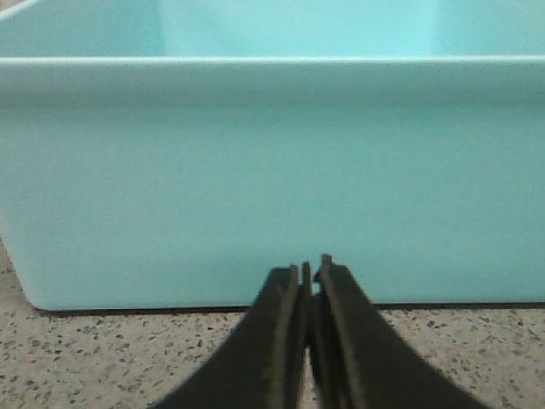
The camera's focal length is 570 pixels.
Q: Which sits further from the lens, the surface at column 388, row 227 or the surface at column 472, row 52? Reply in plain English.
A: The surface at column 472, row 52 is deeper.
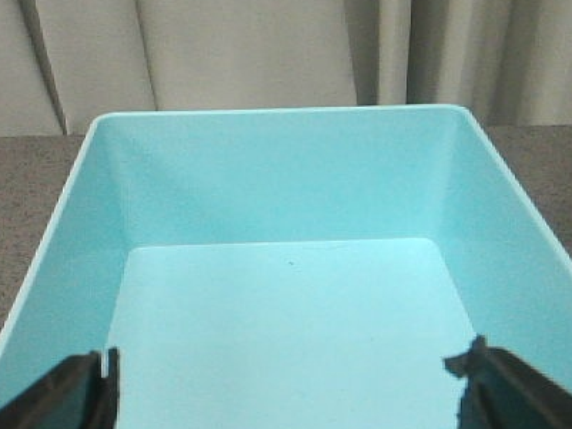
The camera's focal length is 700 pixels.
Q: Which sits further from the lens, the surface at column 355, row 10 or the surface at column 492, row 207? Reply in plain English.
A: The surface at column 355, row 10 is deeper.
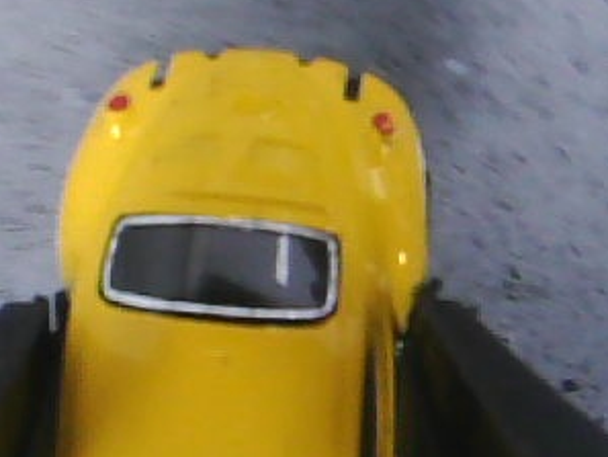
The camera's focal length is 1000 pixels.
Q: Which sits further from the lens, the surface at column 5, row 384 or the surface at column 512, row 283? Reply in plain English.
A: The surface at column 512, row 283 is deeper.
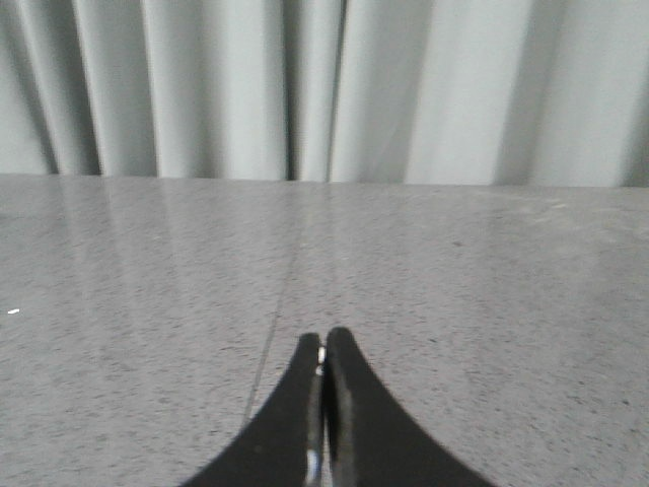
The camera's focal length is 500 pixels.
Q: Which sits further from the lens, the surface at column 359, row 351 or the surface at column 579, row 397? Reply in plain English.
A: The surface at column 579, row 397 is deeper.
